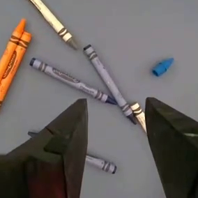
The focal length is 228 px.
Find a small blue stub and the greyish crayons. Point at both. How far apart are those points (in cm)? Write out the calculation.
Small blue stub: pixel (164, 67), depth ≈ 22.7 cm
Greyish crayons: pixel (109, 81), depth ≈ 22.2 cm
Gap in the image plane ≈ 5.7 cm
Depth gap = 22.7 - 22.2 = 0.5 cm
Distance = √(gap in the image plane² + depth gap²) = √(5.7² + 0.5²) = 5.7 cm
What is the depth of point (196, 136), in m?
0.068
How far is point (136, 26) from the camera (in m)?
0.234
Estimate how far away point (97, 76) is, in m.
0.227
